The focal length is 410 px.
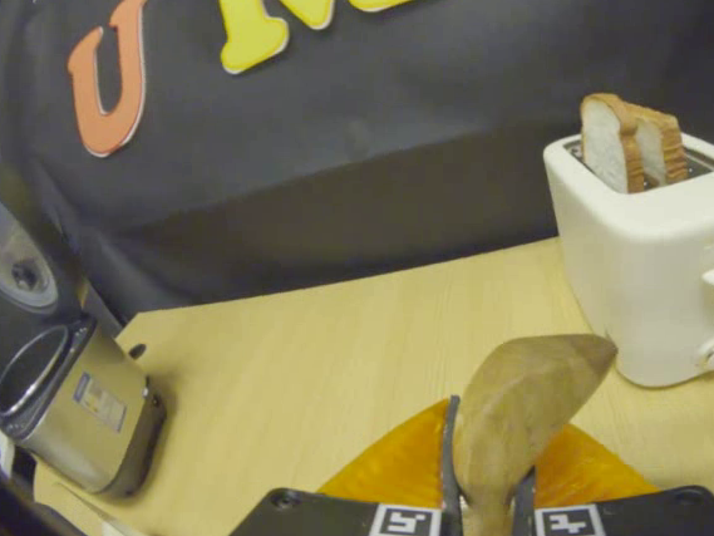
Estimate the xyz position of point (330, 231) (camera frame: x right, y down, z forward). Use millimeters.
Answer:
(-36, -55, 558)

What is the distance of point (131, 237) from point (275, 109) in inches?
17.51

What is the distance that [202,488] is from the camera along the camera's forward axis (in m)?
0.33

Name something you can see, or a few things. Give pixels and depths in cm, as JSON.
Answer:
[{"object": "wooden spoon", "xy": [517, 408], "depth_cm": 8.8}]

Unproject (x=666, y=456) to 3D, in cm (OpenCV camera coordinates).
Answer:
(18.5, 14.5, 18.5)

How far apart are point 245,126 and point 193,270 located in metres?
0.32

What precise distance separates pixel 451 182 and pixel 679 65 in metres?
0.31

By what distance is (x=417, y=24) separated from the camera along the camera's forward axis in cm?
36.6

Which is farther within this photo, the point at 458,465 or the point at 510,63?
the point at 510,63

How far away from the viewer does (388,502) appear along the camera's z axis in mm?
83

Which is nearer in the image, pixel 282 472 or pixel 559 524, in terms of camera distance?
pixel 559 524

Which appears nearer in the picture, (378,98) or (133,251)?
(378,98)

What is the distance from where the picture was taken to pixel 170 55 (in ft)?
1.61

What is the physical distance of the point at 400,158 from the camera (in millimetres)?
462

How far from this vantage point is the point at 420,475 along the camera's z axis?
0.10m

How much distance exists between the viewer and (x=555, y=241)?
1.505 ft

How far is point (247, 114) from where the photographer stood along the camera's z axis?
49.8 centimetres

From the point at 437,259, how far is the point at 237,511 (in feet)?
1.37
